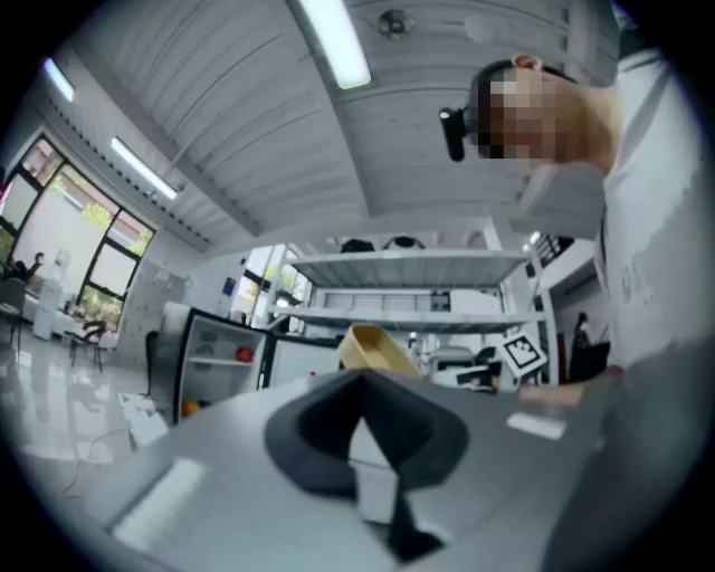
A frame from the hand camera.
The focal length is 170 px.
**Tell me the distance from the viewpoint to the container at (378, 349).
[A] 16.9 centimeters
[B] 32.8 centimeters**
B

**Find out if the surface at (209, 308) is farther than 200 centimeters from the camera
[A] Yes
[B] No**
A

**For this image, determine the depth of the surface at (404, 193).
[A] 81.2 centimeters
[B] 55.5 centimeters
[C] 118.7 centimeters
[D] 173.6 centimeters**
D

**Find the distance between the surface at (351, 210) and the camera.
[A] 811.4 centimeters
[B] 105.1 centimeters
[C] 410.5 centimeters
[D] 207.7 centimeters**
D

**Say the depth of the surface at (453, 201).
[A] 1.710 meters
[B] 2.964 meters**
A

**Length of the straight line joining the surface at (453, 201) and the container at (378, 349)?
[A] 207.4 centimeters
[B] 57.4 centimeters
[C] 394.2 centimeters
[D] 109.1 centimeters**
A

